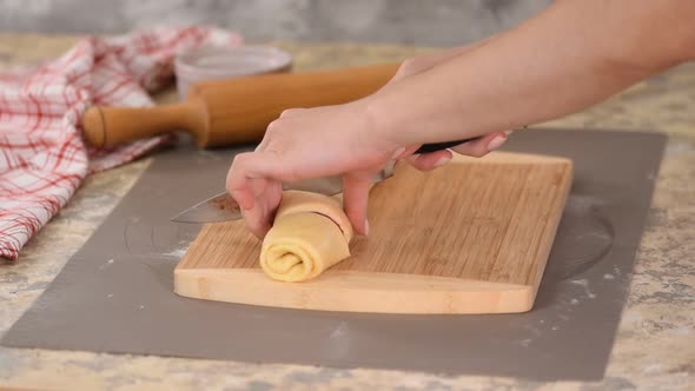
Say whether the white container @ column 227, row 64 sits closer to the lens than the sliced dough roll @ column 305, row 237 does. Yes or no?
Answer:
No
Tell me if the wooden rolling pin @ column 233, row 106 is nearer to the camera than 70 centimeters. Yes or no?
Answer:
No
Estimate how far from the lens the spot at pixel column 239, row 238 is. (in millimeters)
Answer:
Approximately 1424 millimeters
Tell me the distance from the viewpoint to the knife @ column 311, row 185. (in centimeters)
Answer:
Approximately 145.0 centimeters
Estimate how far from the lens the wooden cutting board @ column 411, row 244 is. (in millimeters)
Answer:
Approximately 1409 millimeters
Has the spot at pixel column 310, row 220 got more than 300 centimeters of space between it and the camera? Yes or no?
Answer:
No
